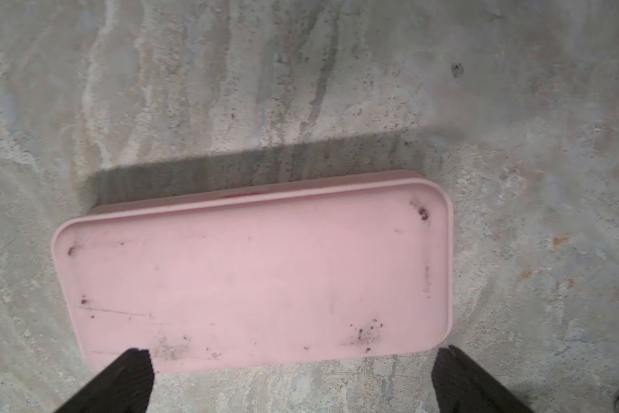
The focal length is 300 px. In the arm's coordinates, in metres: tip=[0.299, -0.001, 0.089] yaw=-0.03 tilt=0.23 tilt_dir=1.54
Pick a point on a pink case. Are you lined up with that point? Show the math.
Pink case: at (254, 272)
Going straight down, the gripper lands at: (284, 279)
Gap right in the image ≈ -0.014 m
Gap up in the image ≈ 0.003 m
Image right, in the arm's axes = (cos(yaw), sin(yaw)) = (cos(-0.03), sin(-0.03)) = (1.000, -0.030)
Image up, in the arm's axes = (-sin(yaw), cos(yaw)) = (0.030, 1.000)
Move = gap right × image right + gap up × image up = -0.014 × (1.000, -0.030) + 0.003 × (0.030, 1.000) = (-0.014, 0.003) m
Goal = tip + move = (0.299, -0.001) + (-0.014, 0.003) = (0.285, 0.002) m
Distance to move = √((-0.014)² + 0.003²) = 0.014 m
Lined up (within 0.02 m)? 0.014 < 0.02, so yes
